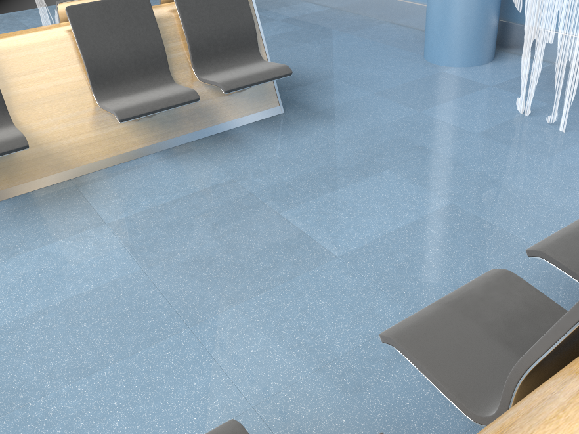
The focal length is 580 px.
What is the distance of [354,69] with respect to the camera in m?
4.84

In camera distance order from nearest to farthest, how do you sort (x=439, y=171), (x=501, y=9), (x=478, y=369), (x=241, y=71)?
(x=478, y=369) < (x=439, y=171) < (x=241, y=71) < (x=501, y=9)

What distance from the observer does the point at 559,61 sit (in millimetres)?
3450

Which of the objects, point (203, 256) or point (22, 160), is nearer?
point (203, 256)

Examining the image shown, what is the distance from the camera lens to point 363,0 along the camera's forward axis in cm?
632

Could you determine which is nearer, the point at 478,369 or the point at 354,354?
the point at 478,369

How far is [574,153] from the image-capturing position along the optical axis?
332 centimetres

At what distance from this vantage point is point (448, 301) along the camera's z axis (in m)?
1.72

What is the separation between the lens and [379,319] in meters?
2.26

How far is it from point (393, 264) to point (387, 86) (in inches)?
90.1

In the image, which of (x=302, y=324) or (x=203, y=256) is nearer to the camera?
(x=302, y=324)

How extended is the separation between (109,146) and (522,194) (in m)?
2.40

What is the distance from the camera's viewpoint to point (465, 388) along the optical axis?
146 centimetres

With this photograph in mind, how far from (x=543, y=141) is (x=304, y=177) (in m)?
1.48

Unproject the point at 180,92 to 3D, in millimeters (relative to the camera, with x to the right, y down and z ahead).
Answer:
(-632, -723, 3413)

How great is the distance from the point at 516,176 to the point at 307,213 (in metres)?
1.17

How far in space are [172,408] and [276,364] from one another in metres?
0.39

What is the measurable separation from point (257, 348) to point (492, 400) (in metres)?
0.98

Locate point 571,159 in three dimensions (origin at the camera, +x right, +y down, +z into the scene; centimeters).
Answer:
(160, -33, 326)

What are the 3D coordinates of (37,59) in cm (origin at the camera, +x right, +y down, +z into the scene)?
(-142, -89, 333)

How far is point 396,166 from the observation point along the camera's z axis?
3.33 metres

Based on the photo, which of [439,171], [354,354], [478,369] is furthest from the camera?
[439,171]

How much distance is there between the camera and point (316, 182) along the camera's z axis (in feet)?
10.6
